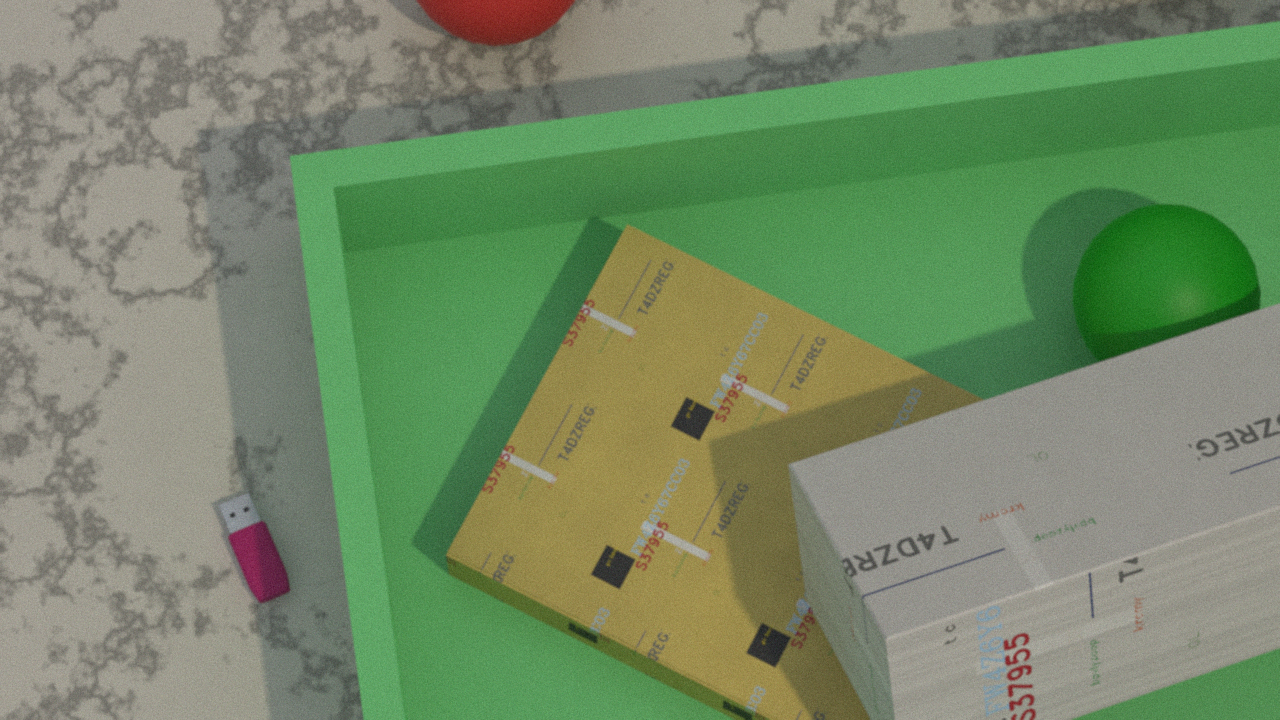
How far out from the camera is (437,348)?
64.04 inches

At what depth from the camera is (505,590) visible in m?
1.580

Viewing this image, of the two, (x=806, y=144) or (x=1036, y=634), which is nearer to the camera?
(x=1036, y=634)

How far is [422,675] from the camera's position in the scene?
5.217 feet

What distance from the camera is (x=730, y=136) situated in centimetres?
157.9

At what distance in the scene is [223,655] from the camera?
159.5cm

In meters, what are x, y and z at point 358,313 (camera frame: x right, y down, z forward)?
(-0.102, -0.017, 1.630)

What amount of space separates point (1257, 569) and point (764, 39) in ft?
0.984

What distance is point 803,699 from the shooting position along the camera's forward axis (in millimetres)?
1559

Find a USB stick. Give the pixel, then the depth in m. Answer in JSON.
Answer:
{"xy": [255, 549], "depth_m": 1.599}

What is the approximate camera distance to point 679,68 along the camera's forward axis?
5.455 feet

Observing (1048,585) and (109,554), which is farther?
(109,554)

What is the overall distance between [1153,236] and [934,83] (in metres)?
0.094

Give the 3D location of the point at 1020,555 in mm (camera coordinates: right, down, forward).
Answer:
(126, 65, 1479)

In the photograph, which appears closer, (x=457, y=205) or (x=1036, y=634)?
(x=1036, y=634)

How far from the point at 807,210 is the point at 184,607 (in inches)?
10.60

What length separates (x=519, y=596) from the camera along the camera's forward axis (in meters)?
1.577
